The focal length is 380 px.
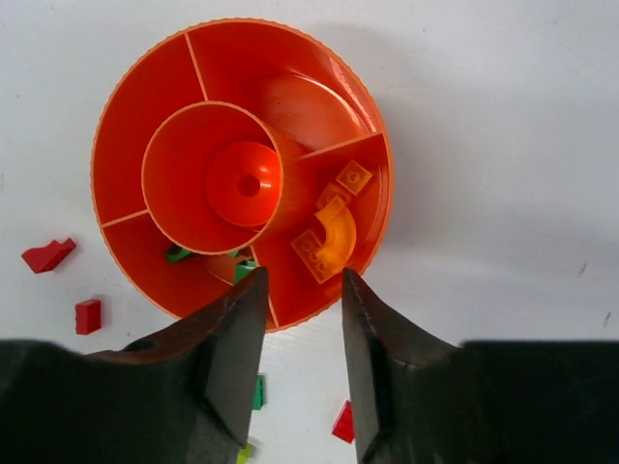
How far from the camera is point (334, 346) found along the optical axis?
275 millimetres

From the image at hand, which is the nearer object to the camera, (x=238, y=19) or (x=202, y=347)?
(x=202, y=347)

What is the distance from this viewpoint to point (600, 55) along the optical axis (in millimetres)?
235

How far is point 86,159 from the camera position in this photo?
0.292 metres

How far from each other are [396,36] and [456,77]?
0.161 feet

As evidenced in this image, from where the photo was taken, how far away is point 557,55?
238mm

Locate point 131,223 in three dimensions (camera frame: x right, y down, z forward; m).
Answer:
(-0.098, -0.003, 0.200)

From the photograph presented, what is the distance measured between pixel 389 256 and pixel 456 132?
94mm

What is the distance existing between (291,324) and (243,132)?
0.330 feet

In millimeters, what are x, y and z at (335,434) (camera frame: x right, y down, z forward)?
(13, 147, 271)

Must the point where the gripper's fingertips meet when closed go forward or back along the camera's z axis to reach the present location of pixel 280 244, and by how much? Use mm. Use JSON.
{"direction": "forward", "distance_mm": 64}

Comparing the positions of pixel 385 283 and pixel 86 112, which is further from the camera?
pixel 86 112

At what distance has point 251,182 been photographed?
0.726ft

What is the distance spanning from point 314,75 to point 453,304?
174 mm

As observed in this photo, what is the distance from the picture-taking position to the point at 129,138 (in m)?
0.203

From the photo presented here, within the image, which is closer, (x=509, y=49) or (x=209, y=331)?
(x=209, y=331)

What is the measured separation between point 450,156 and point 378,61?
80 mm

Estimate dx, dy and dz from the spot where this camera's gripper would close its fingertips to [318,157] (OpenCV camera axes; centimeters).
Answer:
(0.6, -5.3, 3.0)

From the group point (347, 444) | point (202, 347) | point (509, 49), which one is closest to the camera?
point (202, 347)

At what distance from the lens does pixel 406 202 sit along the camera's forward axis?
0.259m

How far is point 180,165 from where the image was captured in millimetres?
182

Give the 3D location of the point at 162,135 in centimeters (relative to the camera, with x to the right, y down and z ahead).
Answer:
(-6.5, -3.9, 15.8)

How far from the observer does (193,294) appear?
0.699ft

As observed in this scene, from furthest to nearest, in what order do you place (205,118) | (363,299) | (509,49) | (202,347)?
(509,49)
(205,118)
(363,299)
(202,347)

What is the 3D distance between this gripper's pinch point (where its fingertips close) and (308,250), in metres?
0.083

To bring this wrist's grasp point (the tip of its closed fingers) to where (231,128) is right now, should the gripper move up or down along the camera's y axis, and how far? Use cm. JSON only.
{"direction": "up", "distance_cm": 6.8}

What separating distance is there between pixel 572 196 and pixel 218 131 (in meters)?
0.223
